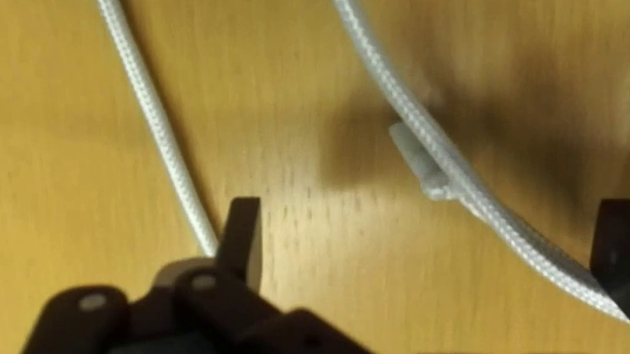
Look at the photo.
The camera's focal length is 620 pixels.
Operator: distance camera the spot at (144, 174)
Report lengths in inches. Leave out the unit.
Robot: 8.4
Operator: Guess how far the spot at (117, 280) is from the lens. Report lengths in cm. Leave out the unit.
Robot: 22.9
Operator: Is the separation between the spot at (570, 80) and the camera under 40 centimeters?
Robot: Yes
